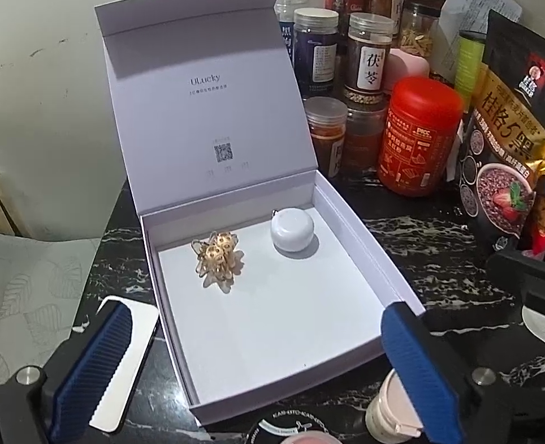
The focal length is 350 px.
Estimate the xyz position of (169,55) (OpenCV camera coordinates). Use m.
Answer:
(-0.120, -0.195, 0.362)

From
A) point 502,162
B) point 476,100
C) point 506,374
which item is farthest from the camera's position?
point 476,100

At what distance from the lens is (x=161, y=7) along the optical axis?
12.89 inches

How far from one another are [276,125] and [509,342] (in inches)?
15.02

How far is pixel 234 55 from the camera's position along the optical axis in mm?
384

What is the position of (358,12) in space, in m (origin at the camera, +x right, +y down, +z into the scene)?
(0.126, -0.298, 0.422)

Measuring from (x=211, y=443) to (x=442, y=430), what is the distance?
0.845 ft

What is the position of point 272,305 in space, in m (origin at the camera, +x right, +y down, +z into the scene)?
(0.000, 0.087, 0.357)

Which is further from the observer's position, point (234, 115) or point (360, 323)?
point (234, 115)

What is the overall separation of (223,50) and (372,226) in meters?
0.291

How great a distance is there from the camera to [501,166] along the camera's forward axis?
36.0 cm

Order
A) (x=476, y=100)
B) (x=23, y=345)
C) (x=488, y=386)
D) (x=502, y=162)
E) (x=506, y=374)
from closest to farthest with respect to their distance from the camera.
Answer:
(x=488, y=386), (x=506, y=374), (x=502, y=162), (x=476, y=100), (x=23, y=345)

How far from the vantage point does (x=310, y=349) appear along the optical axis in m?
0.323

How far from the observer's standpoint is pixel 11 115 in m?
0.556

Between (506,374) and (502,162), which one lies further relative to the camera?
(502,162)

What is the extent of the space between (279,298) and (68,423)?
1.009ft

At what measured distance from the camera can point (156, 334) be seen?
1.086 ft

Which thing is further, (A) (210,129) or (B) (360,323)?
(A) (210,129)

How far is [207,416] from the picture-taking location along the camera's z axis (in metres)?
0.262

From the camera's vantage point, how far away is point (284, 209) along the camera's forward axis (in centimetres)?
40.5

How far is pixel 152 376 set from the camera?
0.979 ft

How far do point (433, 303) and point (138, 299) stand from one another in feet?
1.089

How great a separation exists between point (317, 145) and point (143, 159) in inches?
8.42
